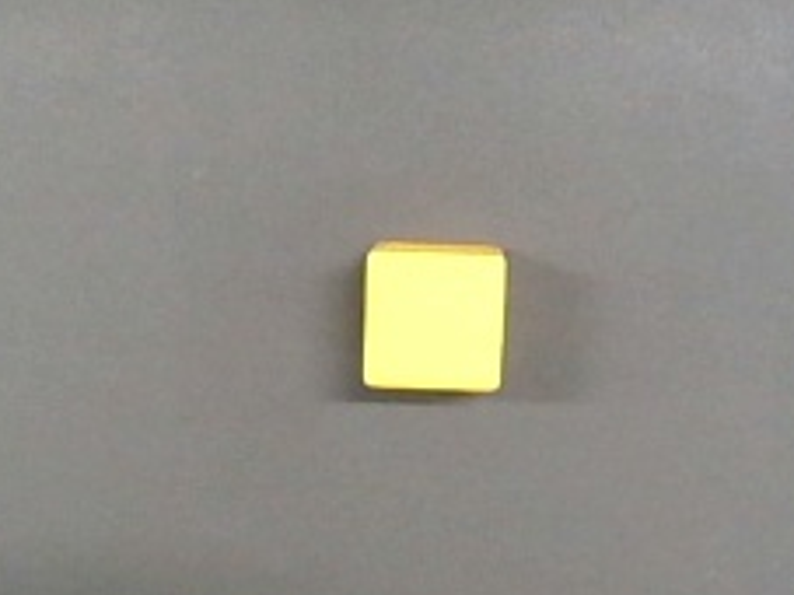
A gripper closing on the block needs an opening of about 5.6 cm.
